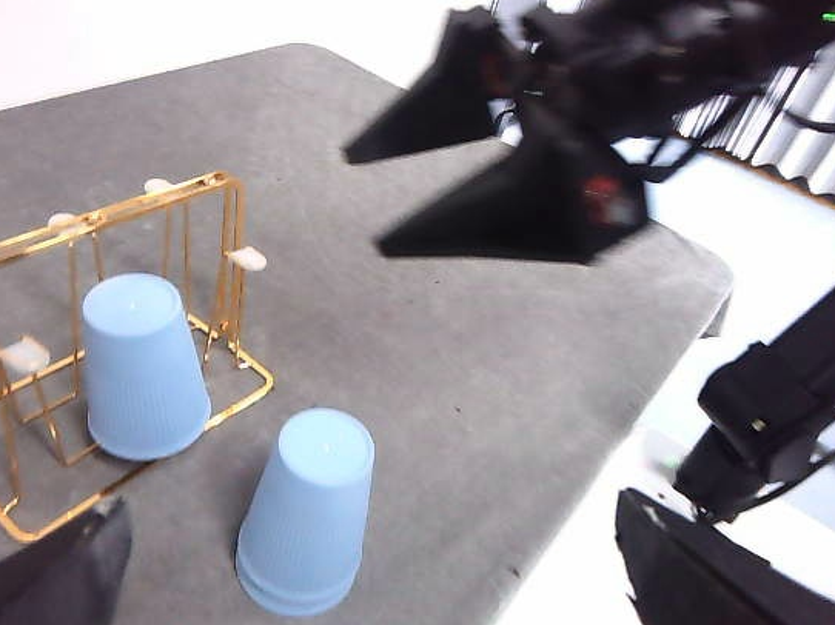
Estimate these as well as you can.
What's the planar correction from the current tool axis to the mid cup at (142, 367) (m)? Left: 0.144 m and down: 0.092 m.
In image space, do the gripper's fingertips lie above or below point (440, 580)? Above.
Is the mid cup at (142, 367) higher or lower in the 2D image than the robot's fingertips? Higher.
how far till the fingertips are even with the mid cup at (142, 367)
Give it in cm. 29.2 cm.
